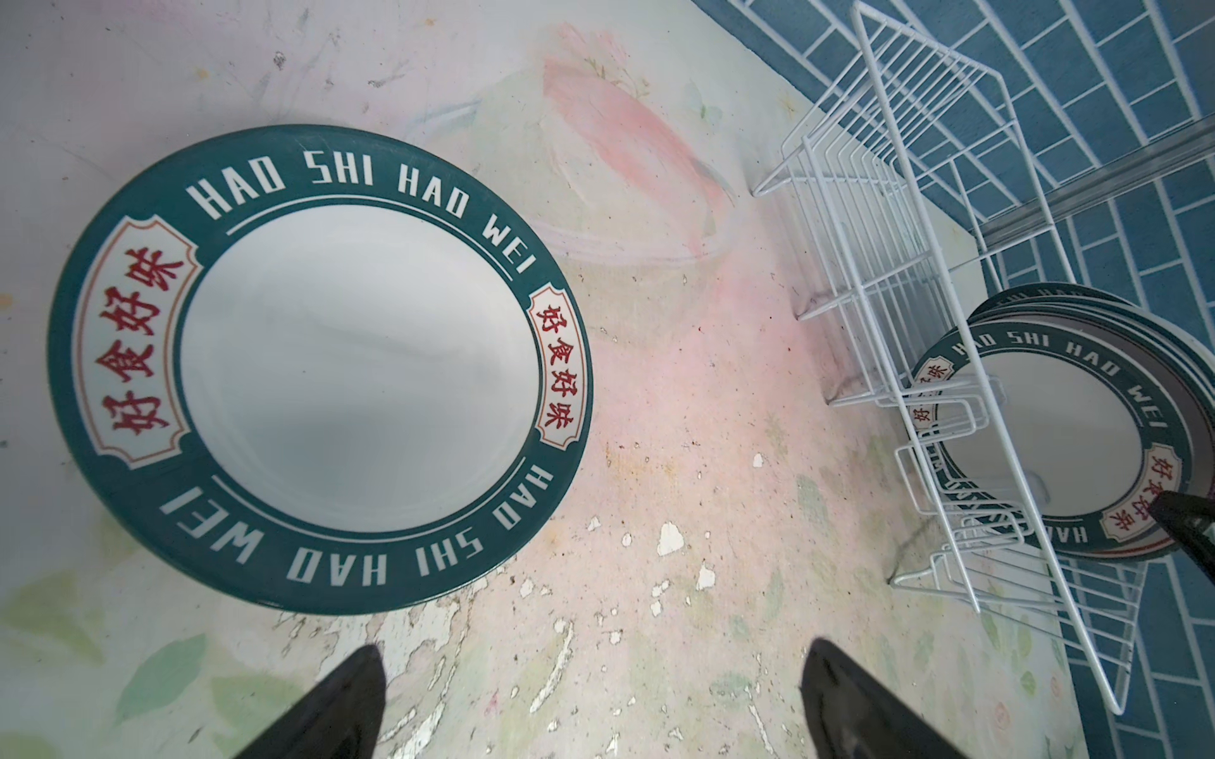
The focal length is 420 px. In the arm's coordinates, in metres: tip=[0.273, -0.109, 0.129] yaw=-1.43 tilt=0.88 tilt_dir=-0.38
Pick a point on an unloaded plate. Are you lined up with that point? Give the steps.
Unloaded plate: at (355, 367)
Spot straight below the gripper: (449, 600)
Error right in the image ≈ -0.050 m
Error up in the image ≈ 0.090 m
Image right, in the arm's axes = (cos(yaw), sin(yaw)) = (cos(-1.43), sin(-1.43)) = (0.140, -0.990)
Image up, in the arm's axes = (-sin(yaw), cos(yaw)) = (0.990, 0.140)
Move = error right · image right + error up · image up = -0.050 · (0.140, -0.990) + 0.090 · (0.990, 0.140) = (0.082, 0.062) m
Target = tip + move = (0.273, -0.109) + (0.082, 0.062) = (0.355, -0.047) m
Distance to move = √(0.082² + 0.062²) = 0.103 m
Lined up (within 0.02 m)? 0.103 ≥ 0.02, so no
